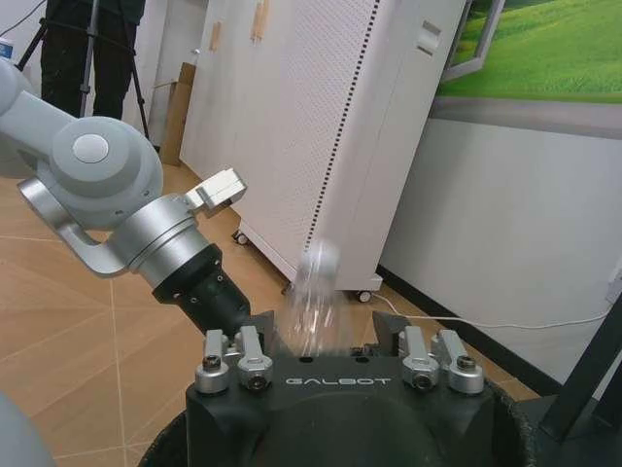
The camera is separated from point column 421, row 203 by 5 feet.
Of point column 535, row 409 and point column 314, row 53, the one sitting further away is point column 314, row 53.
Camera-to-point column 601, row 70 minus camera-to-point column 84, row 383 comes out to 1 foot.
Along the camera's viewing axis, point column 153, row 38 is 10 feet out.
